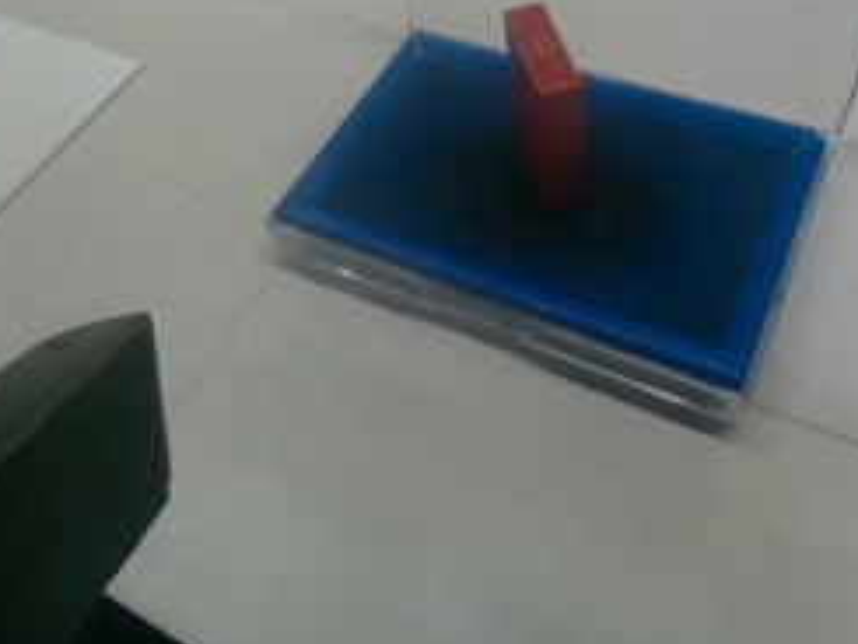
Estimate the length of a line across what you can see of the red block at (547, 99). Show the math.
Physical size ≈ 5.2 cm
Edge pixels: (539, 3), (558, 209)
Size in pixels = sqrt((558 - 539)^2 + (209 - 3)^2) = 207 px
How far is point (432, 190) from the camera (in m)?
0.21
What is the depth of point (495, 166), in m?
0.22
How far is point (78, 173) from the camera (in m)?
0.26
